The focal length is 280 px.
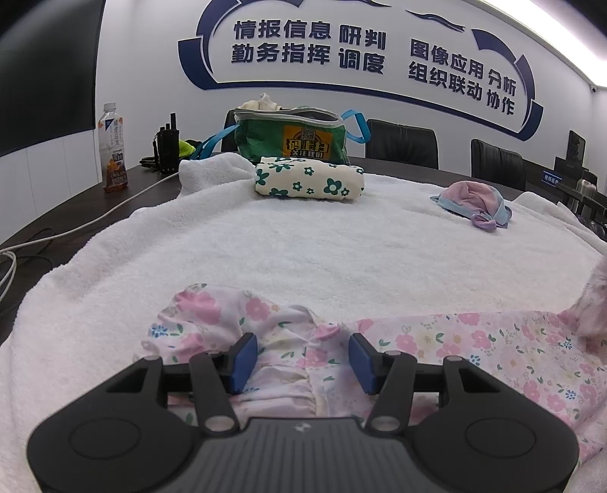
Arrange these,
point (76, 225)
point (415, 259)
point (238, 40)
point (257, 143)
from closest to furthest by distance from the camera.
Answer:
point (415, 259)
point (76, 225)
point (257, 143)
point (238, 40)

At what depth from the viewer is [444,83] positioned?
2.02 m

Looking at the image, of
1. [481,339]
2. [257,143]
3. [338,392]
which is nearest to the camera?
[338,392]

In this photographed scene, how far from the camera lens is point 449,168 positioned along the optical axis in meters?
2.49

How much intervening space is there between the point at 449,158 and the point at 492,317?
9.542ft

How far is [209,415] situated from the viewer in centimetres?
6.1

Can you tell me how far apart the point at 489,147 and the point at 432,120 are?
1112mm

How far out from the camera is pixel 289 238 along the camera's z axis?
30.0 centimetres

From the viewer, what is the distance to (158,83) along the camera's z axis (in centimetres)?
190.9

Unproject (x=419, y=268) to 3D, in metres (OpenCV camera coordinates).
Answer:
(0.113, -0.007, 0.263)

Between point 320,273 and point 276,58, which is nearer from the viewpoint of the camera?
point 320,273

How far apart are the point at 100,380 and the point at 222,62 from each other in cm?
271.1

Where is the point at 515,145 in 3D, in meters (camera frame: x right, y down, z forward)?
(2.394, -1.472, 2.291)

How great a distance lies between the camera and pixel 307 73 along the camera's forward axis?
2018 mm

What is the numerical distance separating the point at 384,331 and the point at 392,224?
236 mm

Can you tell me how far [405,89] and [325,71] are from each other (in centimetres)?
75.6

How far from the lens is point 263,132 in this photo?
625 mm

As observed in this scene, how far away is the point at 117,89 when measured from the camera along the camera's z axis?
166.0 centimetres

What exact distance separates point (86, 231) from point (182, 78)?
2488mm

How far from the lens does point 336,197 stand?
41.8 cm

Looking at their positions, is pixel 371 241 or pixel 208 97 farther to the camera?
pixel 208 97

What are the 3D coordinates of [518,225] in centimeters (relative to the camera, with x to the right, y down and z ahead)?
(43.9, -10.1, 45.3)

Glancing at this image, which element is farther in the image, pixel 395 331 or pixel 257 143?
pixel 257 143
